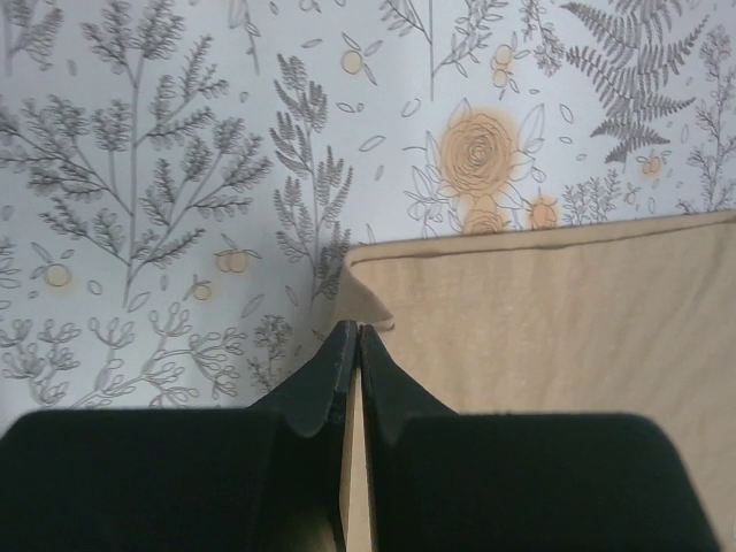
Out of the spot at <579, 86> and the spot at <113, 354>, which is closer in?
the spot at <113, 354>
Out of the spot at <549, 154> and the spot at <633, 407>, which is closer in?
the spot at <549, 154>
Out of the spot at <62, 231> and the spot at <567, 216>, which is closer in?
the spot at <62, 231>
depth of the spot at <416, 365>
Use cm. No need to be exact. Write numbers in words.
twenty-five centimetres
